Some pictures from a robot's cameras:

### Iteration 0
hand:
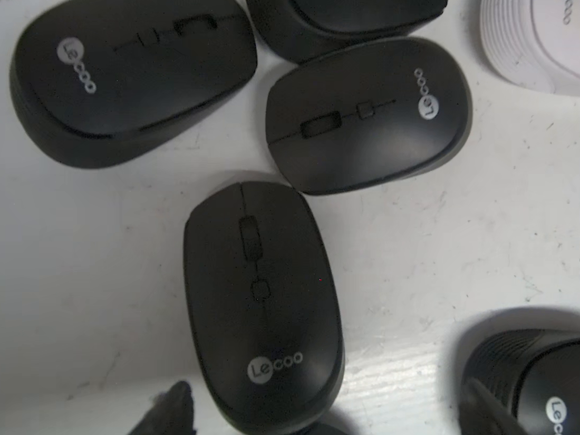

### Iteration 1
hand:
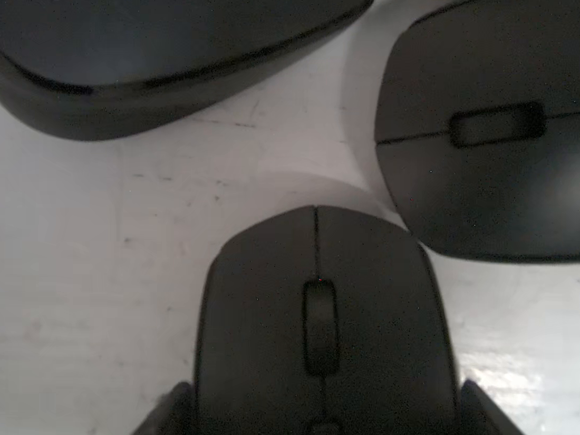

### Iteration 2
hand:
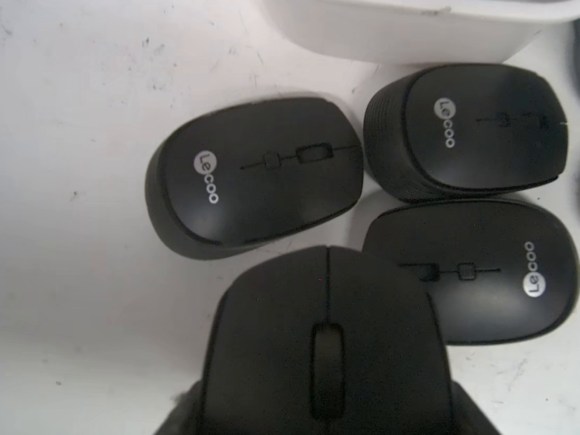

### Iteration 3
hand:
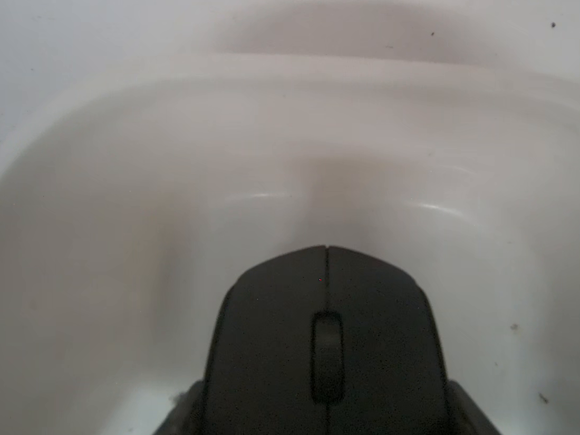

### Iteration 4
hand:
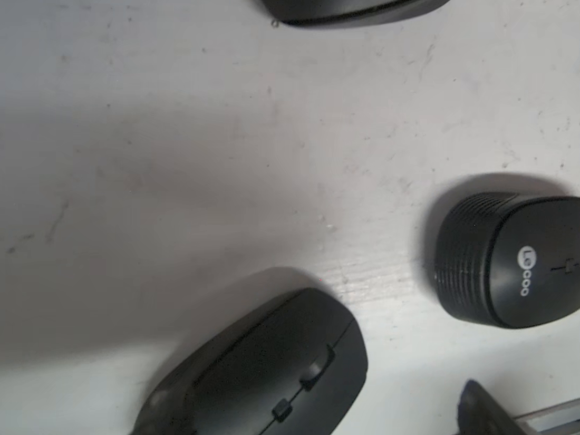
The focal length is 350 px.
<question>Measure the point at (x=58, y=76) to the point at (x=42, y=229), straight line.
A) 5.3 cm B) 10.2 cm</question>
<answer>A</answer>
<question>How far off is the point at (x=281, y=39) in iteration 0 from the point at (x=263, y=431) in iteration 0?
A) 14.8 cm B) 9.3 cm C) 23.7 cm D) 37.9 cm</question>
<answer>A</answer>
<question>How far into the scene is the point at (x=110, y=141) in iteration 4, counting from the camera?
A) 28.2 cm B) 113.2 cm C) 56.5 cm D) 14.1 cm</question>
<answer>D</answer>
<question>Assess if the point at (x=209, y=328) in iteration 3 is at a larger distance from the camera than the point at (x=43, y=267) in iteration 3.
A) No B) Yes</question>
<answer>B</answer>
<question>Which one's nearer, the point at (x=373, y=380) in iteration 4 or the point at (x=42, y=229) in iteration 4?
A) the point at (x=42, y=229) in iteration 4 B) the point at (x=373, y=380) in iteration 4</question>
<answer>A</answer>
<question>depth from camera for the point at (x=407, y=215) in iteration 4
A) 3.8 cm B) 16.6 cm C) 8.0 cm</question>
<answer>B</answer>
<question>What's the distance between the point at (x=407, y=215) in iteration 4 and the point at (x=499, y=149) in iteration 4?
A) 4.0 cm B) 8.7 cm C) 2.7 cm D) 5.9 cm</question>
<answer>D</answer>
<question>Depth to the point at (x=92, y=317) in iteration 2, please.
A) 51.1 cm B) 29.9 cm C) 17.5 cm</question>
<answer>C</answer>
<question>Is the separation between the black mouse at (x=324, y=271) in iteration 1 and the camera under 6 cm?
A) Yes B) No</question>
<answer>B</answer>
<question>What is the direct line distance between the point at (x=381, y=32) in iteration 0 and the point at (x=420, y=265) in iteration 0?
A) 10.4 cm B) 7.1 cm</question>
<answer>A</answer>
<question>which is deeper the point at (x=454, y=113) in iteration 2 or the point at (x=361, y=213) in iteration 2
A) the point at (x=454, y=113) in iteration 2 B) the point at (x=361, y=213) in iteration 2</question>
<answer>B</answer>
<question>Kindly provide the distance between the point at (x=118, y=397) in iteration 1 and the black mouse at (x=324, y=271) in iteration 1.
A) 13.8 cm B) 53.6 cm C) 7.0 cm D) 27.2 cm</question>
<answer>C</answer>
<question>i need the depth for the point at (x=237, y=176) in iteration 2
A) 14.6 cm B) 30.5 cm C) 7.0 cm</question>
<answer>A</answer>
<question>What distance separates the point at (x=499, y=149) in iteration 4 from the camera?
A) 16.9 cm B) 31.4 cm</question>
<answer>A</answer>
